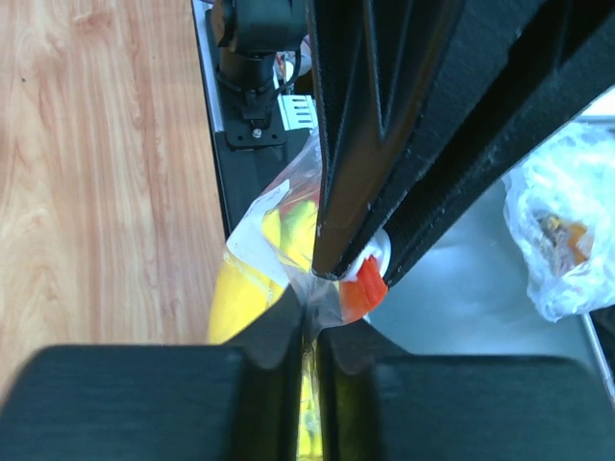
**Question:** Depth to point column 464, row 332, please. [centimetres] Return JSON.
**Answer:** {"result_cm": 44.1}

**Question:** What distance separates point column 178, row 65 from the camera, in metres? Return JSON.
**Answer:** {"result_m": 0.445}

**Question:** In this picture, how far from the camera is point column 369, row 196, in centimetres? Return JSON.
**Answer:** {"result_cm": 7.4}

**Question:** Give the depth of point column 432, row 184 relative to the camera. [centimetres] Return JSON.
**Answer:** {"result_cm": 7.7}

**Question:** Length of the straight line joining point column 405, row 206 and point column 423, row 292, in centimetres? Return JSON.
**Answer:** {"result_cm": 38.3}

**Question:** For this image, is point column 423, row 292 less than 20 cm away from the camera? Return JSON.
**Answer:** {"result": false}

